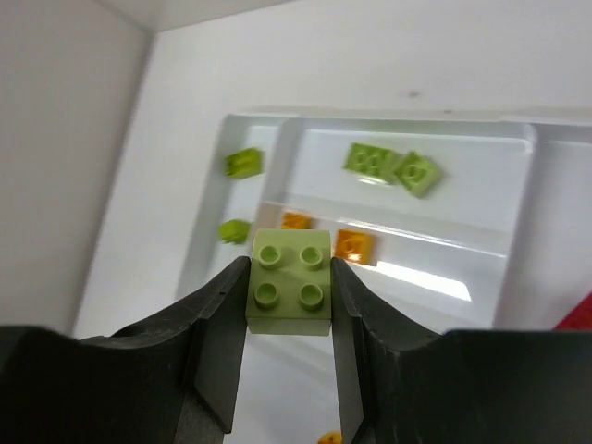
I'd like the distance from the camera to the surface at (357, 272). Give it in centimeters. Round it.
38 cm.
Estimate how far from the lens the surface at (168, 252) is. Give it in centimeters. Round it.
57 cm.
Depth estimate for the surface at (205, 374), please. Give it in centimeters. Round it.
8 cm.
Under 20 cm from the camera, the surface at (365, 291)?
Yes.
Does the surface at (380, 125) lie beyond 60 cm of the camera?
No.
